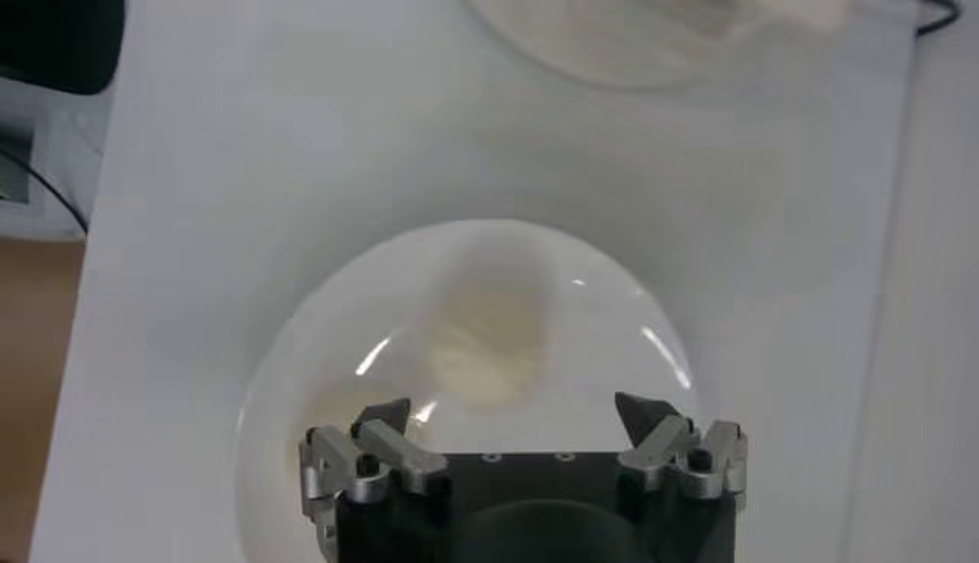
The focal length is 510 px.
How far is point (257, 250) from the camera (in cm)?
31.0
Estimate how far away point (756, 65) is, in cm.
39.6
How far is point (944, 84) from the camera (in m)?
0.44
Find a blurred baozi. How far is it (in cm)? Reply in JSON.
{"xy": [487, 351], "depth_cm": 34.2}
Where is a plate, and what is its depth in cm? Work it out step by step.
Pixel: (337, 337)
Edges: (237, 439), (648, 294)
Size in pixels = sqrt((648 - 237)^2 + (439 - 294)^2) = 436 px
Actual size: about 27.5 cm
Distance from the camera = focal length * actual size / size in pixels = 510 * 27.5 / 436 = 32.2 cm
